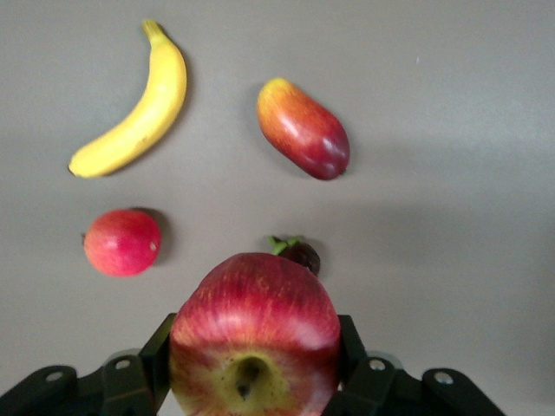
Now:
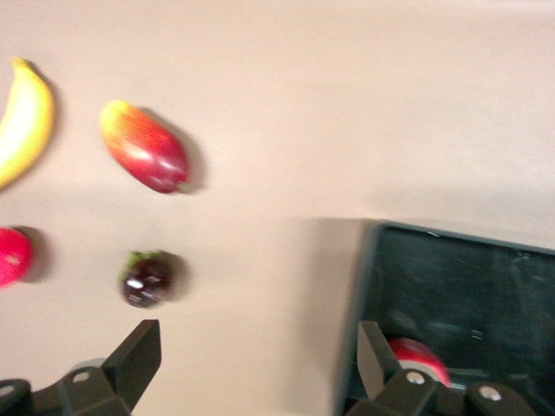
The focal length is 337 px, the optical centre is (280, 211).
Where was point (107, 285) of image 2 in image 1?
hidden
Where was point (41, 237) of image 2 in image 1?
[164, 219]
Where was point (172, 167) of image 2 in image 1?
[337, 152]
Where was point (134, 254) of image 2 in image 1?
[274, 240]
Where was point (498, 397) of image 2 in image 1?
on the gripper
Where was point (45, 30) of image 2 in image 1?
out of view
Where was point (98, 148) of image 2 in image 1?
[234, 126]
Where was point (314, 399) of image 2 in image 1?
hidden
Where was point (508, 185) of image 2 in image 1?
out of view
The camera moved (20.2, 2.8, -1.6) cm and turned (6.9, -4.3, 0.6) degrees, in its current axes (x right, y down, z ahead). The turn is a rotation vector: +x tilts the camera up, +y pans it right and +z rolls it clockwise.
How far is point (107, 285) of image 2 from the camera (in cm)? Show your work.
Same point in image 1: hidden, so can't triangulate
Estimated depth ≈ 43.3 cm
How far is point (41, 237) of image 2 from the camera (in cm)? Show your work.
Same point in image 1: (164, 219)
Lens distortion: small
With the camera's turn undone = (164, 219) rotated by (-6.9, 4.3, -0.6) degrees = (191, 260)
Shift in x = 191 - 41 = 150 px
Pixels from centre = 191 - 280 = -89 px
Depth = (focal length * move right - pixels from centre * move ahead) / shift = (337 * 20.2 - (-89) * (-1.6)) / 150 = (6807.4 - 142.4) / 150 = 6665 / 150 = 44.4 cm
